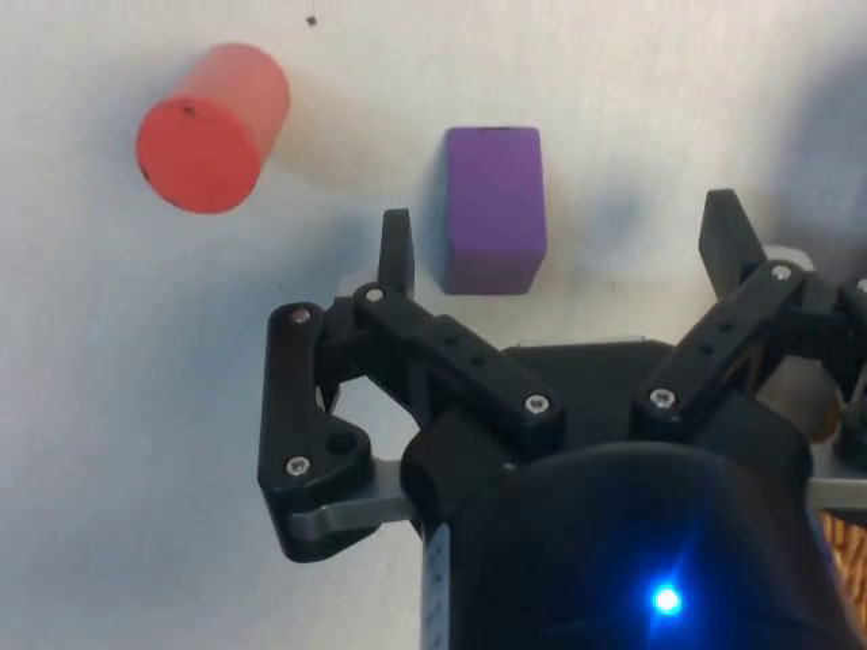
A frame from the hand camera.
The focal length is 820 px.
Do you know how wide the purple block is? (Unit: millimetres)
It measures about 29 mm.

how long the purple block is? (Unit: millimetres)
Looks like 54 mm.

